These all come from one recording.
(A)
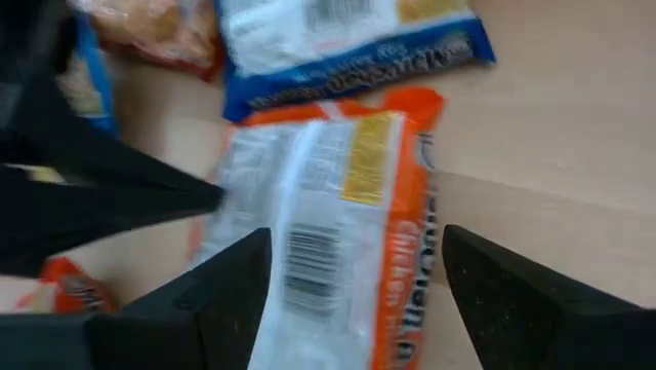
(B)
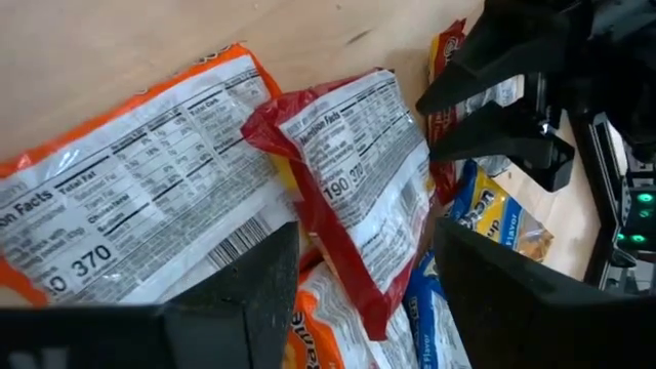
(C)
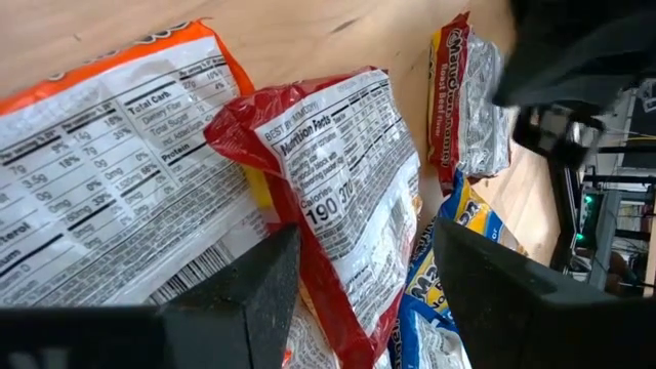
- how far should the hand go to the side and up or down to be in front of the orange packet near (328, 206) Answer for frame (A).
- Left by 1.1 cm and up by 0.3 cm.
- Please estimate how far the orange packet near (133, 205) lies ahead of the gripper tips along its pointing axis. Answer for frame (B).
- 1.8 cm.
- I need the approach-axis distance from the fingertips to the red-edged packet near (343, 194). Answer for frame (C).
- 2.3 cm.
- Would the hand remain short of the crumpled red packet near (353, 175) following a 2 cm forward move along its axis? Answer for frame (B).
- Yes.
